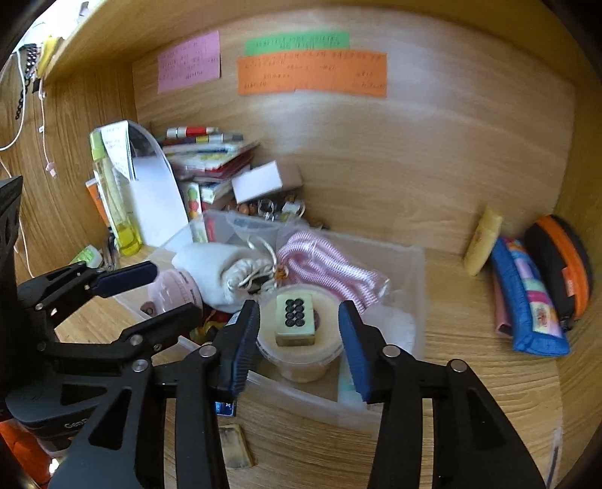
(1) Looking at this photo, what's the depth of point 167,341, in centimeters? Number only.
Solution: 10.6
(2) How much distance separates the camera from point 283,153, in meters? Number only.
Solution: 0.324
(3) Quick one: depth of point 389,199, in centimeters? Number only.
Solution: 31.1
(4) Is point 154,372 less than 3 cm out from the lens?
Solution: no
